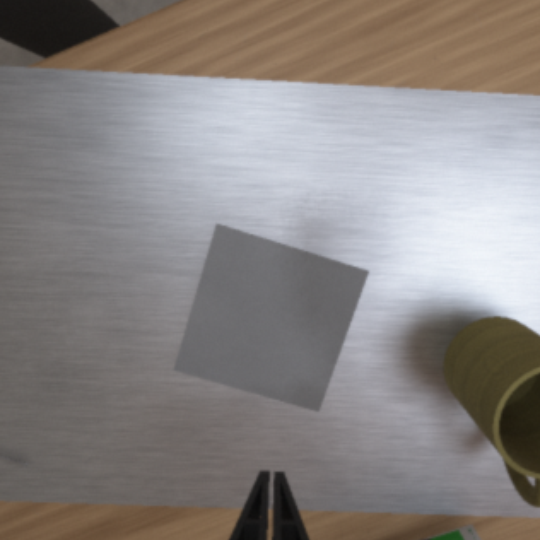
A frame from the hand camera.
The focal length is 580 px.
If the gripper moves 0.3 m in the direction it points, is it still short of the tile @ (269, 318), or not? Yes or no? no
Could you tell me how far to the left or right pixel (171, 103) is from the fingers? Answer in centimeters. 6.3 cm to the left, approximately.
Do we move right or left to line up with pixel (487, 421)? My answer: right.
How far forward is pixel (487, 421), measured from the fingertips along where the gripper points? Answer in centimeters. Approx. 15.9 cm.
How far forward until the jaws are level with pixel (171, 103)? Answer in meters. 0.228 m.
